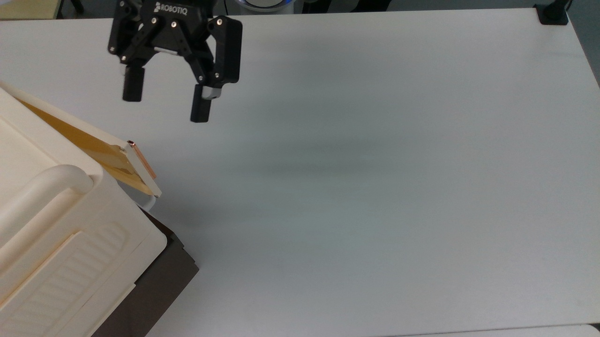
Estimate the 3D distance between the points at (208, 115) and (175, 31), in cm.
8.5
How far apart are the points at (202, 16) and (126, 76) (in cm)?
11.3
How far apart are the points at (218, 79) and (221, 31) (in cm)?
4.4
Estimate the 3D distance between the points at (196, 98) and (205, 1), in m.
0.091
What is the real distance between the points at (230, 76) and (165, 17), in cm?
8.8
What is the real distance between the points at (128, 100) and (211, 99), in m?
0.102
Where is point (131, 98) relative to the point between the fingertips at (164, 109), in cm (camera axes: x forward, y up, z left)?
1.1, 1.4, 3.9
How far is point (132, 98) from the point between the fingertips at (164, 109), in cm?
4.3
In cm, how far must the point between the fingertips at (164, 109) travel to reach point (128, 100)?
4.3
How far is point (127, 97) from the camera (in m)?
0.446
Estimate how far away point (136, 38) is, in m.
0.422
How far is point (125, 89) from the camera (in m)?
0.445
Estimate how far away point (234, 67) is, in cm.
40.7
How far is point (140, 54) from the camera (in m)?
0.454
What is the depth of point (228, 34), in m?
0.388
